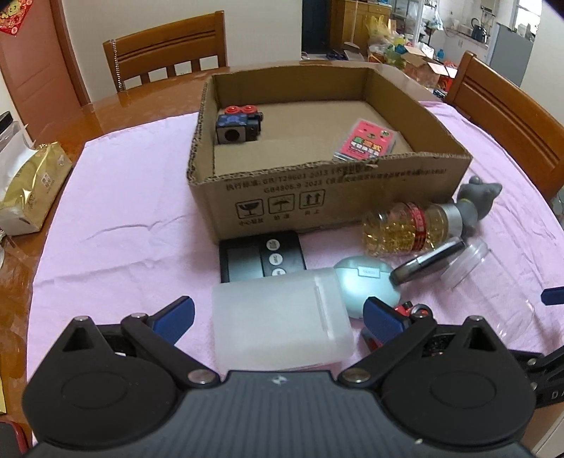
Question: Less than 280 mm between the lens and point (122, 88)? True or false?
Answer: false

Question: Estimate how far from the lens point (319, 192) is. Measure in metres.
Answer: 0.197 m.

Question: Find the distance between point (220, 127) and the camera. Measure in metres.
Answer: I'd estimate 0.272 m.

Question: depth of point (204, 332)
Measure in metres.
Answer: 0.185 m, roughly.

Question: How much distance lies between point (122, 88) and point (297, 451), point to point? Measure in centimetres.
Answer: It's about 91.2 cm.

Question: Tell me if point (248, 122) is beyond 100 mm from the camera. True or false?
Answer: true

